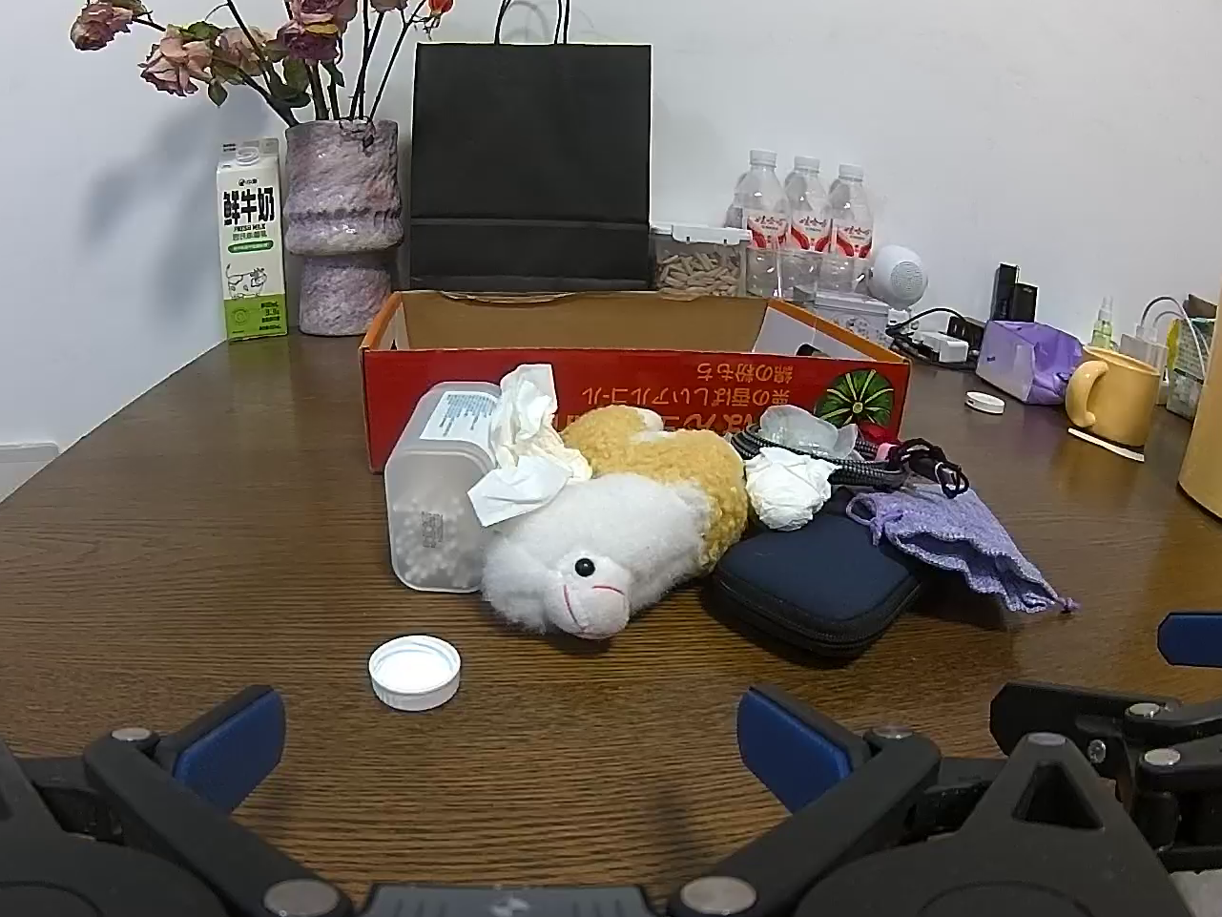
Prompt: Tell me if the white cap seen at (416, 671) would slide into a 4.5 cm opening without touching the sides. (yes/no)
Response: Yes

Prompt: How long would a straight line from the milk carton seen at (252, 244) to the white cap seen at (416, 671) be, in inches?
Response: 26.3

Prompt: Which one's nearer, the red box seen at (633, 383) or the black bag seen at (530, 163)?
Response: red box

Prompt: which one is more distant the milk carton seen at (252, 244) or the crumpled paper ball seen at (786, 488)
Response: milk carton

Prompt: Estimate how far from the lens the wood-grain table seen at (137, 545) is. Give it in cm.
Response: 32.4

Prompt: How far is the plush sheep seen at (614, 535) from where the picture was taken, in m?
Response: 0.249

